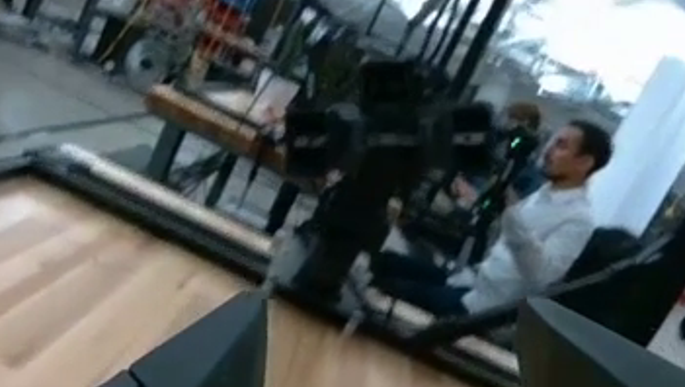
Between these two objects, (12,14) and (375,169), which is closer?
(375,169)

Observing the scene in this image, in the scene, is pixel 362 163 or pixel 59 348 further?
pixel 362 163

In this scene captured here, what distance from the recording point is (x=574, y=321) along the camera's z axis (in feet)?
0.308

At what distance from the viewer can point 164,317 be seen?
1.885ft

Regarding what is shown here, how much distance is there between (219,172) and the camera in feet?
8.215

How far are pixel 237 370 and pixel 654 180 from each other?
14.158 feet

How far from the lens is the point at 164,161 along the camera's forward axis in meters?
1.788

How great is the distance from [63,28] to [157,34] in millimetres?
867

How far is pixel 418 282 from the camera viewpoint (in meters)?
2.153

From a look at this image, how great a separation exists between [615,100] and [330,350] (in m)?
4.421

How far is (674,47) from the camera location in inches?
175.01

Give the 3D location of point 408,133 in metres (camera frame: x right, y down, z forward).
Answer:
(0.061, -0.054, 0.587)

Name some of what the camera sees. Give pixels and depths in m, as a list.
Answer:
- table (106,331): 0.509 m

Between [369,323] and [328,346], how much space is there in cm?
8.7

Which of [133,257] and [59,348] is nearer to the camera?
[59,348]

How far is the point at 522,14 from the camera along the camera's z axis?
462.1 centimetres

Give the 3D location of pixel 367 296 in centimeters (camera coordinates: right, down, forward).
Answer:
(3.2, 13.1, 80.1)

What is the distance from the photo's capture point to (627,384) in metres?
0.075
